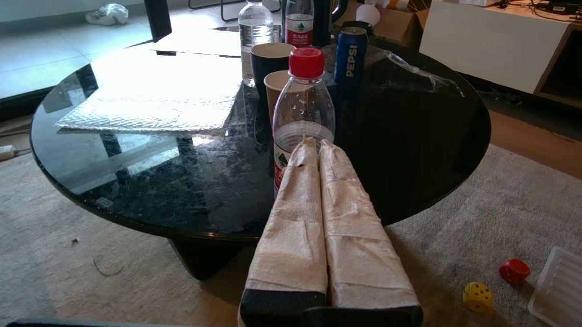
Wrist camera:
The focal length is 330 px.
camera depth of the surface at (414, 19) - 1.88 metres.
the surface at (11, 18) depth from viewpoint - 1.50 metres.
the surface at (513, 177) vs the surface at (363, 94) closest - The surface at (363, 94).
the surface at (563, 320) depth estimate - 0.79 metres.
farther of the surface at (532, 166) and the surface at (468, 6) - The surface at (468, 6).
